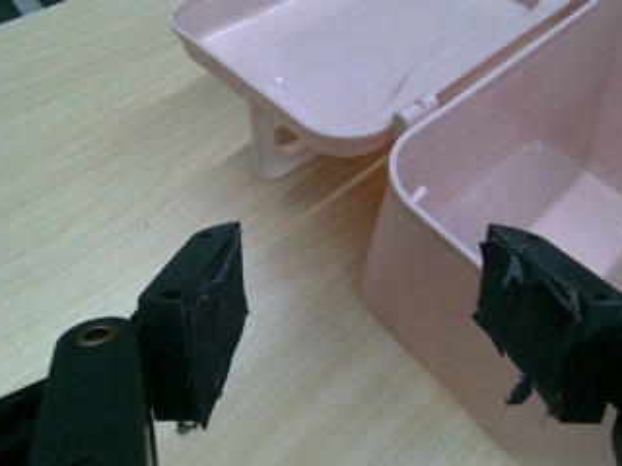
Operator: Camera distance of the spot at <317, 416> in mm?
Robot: 234 mm
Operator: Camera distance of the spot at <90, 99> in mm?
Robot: 344 mm
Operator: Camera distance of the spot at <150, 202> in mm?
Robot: 299 mm
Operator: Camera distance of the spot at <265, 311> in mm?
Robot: 263 mm
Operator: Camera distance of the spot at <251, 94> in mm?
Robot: 210 mm
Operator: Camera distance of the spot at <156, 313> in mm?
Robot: 69 mm
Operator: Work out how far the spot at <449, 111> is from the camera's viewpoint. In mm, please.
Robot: 176 mm
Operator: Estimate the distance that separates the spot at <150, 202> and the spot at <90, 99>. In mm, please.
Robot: 117 mm
